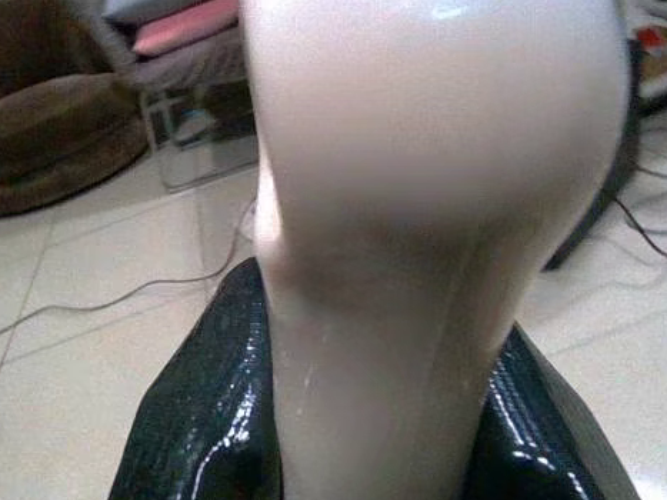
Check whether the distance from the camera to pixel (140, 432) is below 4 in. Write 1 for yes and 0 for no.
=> 1
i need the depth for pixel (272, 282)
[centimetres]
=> 5.5
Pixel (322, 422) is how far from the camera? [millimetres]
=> 58
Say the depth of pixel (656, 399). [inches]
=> 31.4
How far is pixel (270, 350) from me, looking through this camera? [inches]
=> 2.4
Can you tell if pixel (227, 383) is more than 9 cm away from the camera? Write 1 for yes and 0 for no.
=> 0
